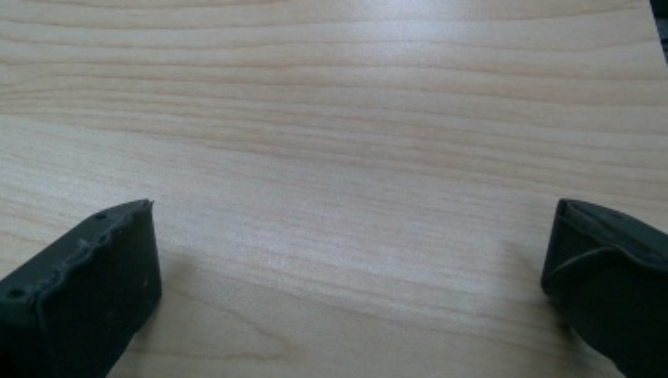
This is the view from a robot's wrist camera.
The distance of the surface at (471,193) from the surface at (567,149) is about 3.5 centimeters.
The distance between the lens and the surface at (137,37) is 14.4 centimeters.
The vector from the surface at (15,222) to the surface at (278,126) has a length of 8.2 centimeters.
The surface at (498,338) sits 9.8 centimeters from the camera.
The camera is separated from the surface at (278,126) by 12.6 centimeters.
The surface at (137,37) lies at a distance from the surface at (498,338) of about 15.4 centimeters.
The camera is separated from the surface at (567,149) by 12.4 centimeters.
